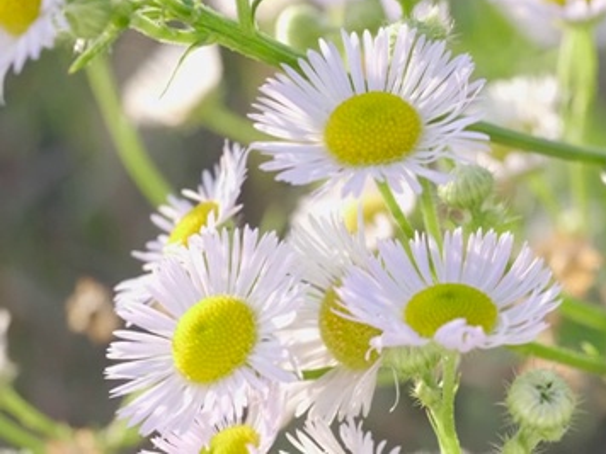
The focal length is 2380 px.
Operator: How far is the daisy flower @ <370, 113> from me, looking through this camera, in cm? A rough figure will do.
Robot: Somewhere near 20 cm.
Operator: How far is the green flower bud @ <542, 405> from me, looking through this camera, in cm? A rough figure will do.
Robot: Somewhere near 19 cm.
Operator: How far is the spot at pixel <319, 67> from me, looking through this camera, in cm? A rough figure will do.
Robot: Somewhere near 20 cm.
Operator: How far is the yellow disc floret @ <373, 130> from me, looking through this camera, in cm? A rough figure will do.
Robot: Somewhere near 20 cm.
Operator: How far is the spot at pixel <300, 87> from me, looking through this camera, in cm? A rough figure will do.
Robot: Somewhere near 20 cm.
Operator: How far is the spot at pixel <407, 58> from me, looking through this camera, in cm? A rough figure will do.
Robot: Somewhere near 20 cm.
